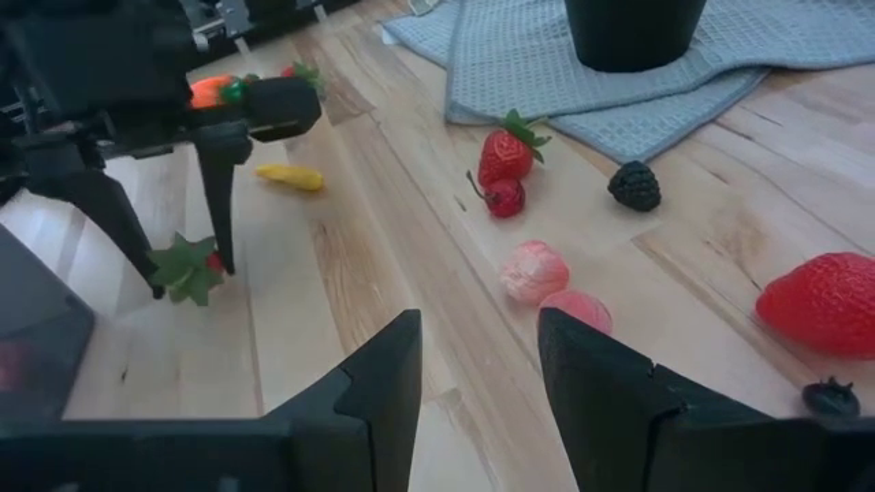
Query: Which is horizontally closer to the right edge of the image, the banana located at <291, 176> or the dark berry located at <633, 185>?
Result: the dark berry
Query: If the gripper is at the image centre, which way, right or left, must it move in the image to get away from the dark berry located at <633, 185>?
Result: left
Query: Which is nearer the left edge of the frame, the banana located at <291, 176> or the strawberry located at <506, 151>?
Result: the banana
